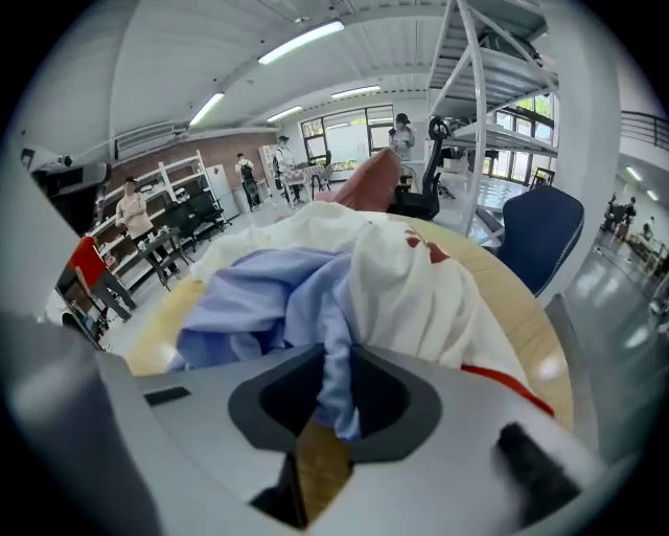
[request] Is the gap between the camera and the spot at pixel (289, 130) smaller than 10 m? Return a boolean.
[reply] True
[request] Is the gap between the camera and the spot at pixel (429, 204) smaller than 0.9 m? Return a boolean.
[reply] False
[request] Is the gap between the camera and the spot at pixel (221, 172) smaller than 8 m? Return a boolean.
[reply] True
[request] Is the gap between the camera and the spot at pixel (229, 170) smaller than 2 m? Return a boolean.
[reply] False
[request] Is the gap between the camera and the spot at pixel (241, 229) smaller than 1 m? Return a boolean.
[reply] False
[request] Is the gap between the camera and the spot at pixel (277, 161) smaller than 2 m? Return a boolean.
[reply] False
